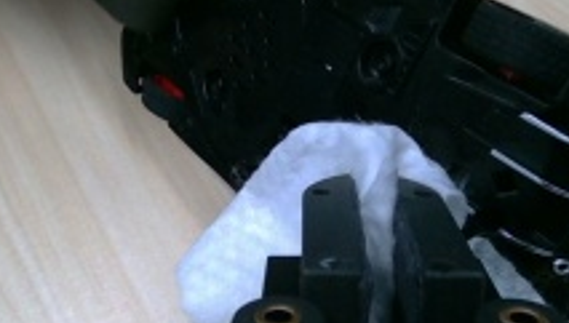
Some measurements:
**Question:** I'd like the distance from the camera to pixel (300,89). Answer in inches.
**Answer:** 5.7 in from the camera.

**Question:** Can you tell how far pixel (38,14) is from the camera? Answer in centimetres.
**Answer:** About 23.3 cm.

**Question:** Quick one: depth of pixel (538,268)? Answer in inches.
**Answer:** Roughly 3.6 in.

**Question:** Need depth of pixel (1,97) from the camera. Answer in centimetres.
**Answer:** It's roughly 20.6 cm from the lens.

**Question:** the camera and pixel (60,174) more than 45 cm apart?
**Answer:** No

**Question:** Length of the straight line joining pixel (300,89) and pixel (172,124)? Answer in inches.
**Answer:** Just about 2.2 in.

